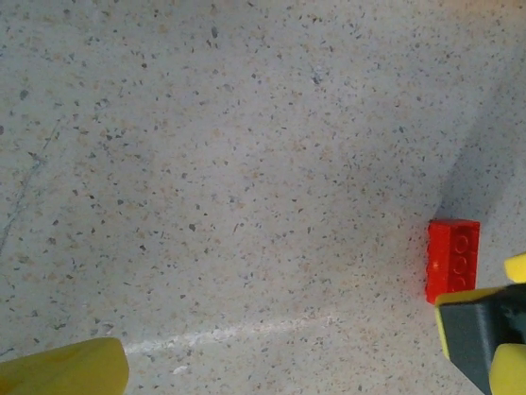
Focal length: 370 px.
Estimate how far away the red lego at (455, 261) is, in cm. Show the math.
Physical size ≈ 3.7 cm
Opposite edges: (428, 260), (476, 263)
Size in pixels = √((476 - 428)² + (263 - 260)²) = 48 px
Distance from the camera = focal length × physical size / size in pixels = 370 × 3.7 / 48 = 28.5 cm
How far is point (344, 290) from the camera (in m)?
0.256
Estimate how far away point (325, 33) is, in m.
0.222
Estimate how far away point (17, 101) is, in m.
0.164
